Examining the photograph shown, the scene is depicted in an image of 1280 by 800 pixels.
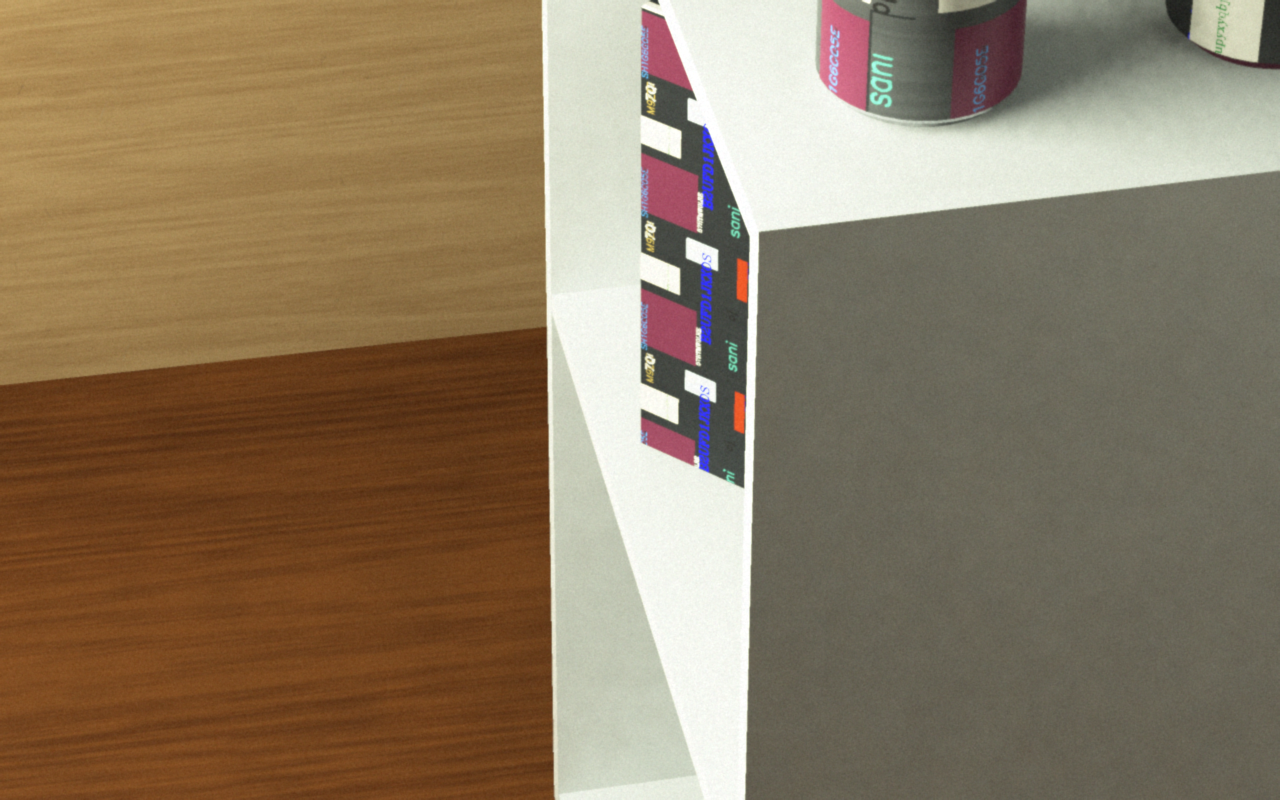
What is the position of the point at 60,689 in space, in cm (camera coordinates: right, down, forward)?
(-27.6, 13.8, 193.1)

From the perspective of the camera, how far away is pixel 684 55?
1.321 metres

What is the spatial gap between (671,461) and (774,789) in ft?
0.819

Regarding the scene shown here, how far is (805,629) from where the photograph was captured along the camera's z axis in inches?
52.55

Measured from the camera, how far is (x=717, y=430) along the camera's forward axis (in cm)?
157.6

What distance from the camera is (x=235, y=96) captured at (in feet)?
6.685

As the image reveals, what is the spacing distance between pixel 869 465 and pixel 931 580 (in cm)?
5.7

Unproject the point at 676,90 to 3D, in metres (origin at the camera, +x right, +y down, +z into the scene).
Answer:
(0.013, -0.114, 1.494)

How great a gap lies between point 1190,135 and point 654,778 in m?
0.667

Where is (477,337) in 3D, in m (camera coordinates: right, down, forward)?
(-0.086, -0.033, 2.153)

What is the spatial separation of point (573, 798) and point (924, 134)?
65.3 centimetres

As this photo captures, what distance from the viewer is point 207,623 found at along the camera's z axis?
1.970 metres

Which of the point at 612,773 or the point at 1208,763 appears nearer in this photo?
the point at 1208,763

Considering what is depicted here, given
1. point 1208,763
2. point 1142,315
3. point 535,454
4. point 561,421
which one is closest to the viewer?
point 1142,315

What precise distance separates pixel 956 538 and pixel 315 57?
0.787m

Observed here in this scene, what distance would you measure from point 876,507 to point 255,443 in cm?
81.9

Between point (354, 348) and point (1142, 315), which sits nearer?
point (1142, 315)

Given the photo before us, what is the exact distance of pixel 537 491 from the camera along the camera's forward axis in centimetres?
205.0

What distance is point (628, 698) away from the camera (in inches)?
72.18

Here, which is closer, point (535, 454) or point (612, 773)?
point (612, 773)

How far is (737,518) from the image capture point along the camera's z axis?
1.571m

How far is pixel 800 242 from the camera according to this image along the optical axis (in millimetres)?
1238

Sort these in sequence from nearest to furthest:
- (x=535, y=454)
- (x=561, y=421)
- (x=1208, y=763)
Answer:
(x=1208, y=763) → (x=561, y=421) → (x=535, y=454)
